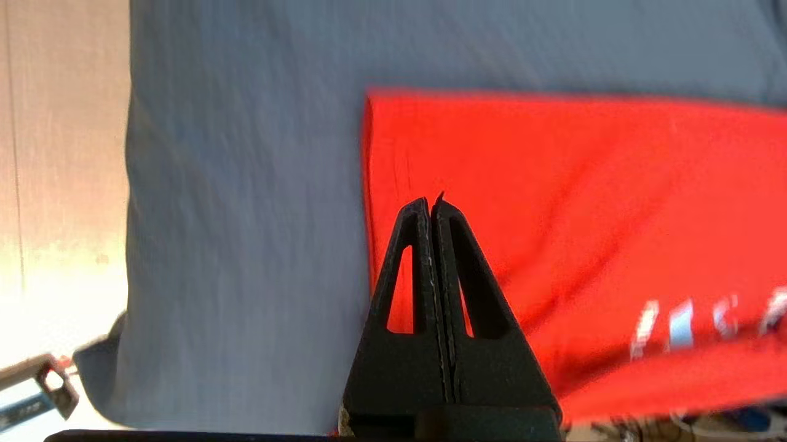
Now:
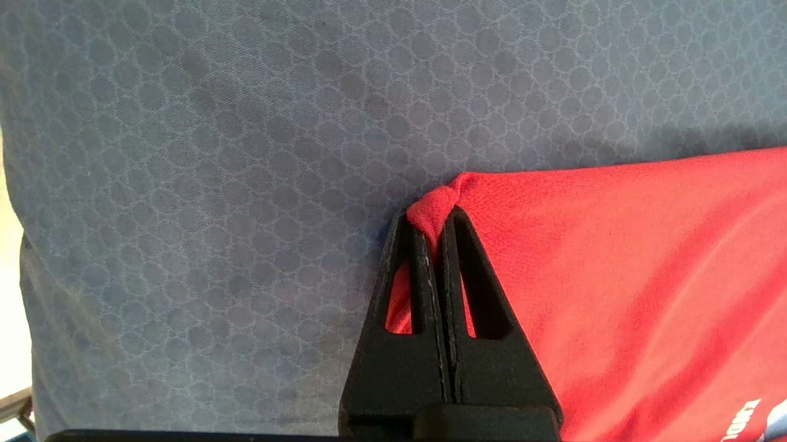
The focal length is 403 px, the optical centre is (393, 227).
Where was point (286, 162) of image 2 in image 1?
[316, 68]
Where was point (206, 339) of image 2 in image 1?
[258, 180]
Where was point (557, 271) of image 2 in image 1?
[488, 163]
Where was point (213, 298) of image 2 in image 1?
[265, 152]
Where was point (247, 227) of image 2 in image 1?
[290, 106]
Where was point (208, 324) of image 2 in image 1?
[261, 170]
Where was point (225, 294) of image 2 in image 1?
[273, 150]
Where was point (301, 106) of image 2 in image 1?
[327, 34]
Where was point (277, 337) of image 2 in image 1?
[303, 183]
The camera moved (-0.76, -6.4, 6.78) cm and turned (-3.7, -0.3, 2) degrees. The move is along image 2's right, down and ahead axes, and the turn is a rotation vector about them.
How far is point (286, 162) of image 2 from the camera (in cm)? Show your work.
In image 1: (316, 68)
Lens distortion: small
With the camera's turn undone = (316, 68) rotated by (3.7, 0.3, -2) degrees = (310, 40)
Parallax in y = 40 - 162 = -122 px
Pixels from centre = 40 - 227 = -187 px
Depth = (focal length * move down - pixels from centre * move ahead) / parallax = (403 * (-6.4) - (-187) * 6.78) / (-122) = (-2579.2 - (-1267.86)) / (-122) = -1311.34 / (-122) = 10.7 cm
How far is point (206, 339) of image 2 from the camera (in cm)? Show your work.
In image 1: (258, 180)
Lens distortion: small
With the camera's turn undone = (258, 180) rotated by (3.7, 0.3, -2) degrees = (257, 158)
Parallax in y = 158 - 339 = -181 px
Pixels from centre = 158 - 227 = -69 px
Depth = (focal length * move down - pixels from centre * move ahead) / parallax = (403 * (-6.4) - (-69) * 6.78) / (-181) = (-2579.2 - (-467.82)) / (-181) = -2111.38 / (-181) = 11.7 cm
